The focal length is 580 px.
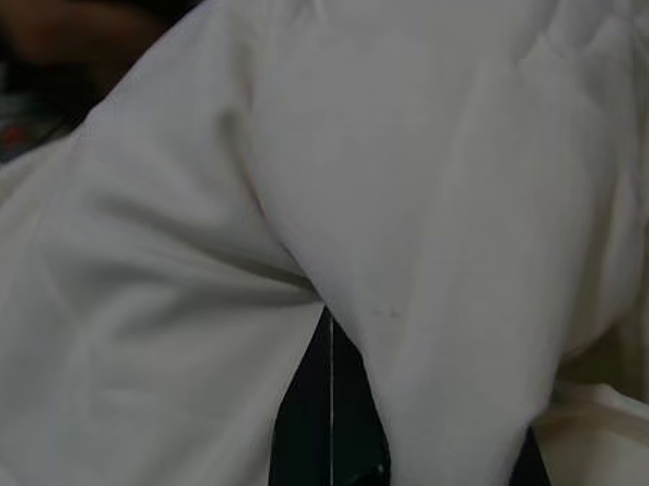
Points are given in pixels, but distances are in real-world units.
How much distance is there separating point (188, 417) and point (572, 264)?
70 millimetres

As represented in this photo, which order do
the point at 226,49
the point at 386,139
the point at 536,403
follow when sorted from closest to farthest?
the point at 536,403 → the point at 386,139 → the point at 226,49

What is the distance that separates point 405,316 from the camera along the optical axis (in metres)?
0.07

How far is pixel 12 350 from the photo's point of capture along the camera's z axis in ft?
0.42

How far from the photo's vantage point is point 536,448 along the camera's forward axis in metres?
0.06

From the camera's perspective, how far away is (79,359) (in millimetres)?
117

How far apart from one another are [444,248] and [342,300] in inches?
0.58

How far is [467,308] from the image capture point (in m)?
0.07

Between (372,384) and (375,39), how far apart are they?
6.8cm

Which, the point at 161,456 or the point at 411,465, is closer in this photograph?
the point at 411,465

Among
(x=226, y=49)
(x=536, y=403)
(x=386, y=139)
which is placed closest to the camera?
(x=536, y=403)

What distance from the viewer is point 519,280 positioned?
0.07 meters

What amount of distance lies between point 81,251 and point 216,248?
30mm

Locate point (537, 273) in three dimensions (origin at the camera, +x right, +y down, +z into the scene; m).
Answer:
(0.026, 0.004, 0.071)

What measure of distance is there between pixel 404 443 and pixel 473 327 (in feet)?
0.05

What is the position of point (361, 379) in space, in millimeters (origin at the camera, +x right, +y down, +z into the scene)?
(4, 16, 71)

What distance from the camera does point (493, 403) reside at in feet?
0.21

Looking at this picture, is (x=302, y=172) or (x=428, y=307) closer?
(x=428, y=307)

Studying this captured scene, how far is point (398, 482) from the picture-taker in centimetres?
6.8

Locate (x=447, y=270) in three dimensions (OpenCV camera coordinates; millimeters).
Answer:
(15, 3, 71)

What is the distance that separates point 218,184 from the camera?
12.1cm

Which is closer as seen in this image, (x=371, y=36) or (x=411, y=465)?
(x=411, y=465)

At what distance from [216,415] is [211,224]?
0.04 meters
